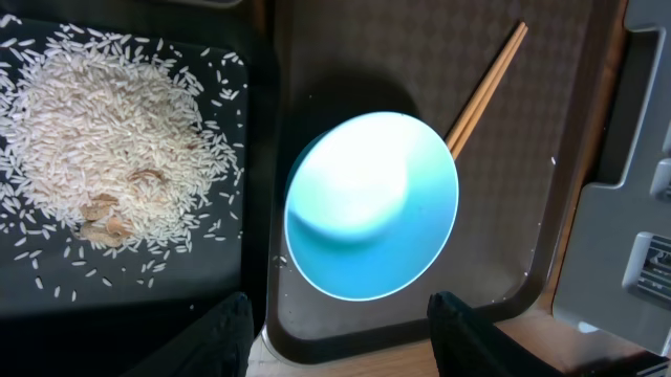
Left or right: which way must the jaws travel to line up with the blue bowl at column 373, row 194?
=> right
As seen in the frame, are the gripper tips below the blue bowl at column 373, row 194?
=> yes
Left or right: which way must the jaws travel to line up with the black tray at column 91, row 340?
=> left
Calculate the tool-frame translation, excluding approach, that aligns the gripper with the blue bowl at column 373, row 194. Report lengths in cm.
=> 2.7 cm to the right, 4.2 cm down
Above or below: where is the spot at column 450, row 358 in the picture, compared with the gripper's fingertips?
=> below
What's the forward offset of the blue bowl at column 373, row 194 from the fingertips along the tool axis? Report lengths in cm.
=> roughly 15.5 cm
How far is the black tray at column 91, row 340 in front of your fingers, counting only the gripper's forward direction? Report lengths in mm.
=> roughly 66 mm
